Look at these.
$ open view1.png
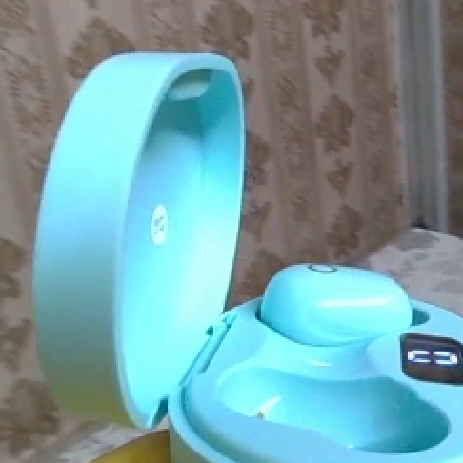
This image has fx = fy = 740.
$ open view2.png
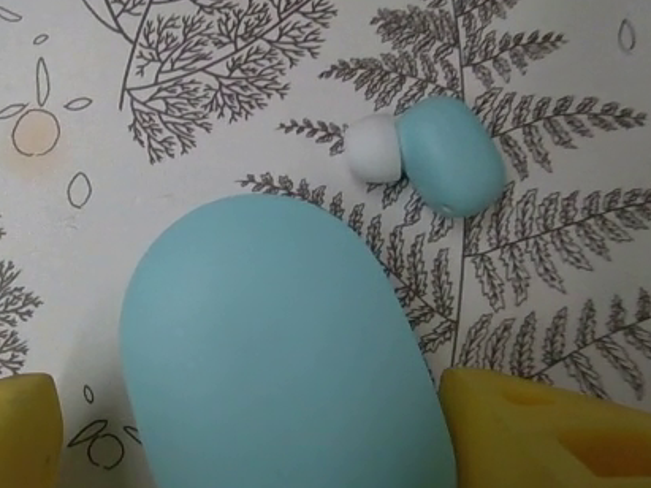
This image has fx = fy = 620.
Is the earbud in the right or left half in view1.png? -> right
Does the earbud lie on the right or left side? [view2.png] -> right
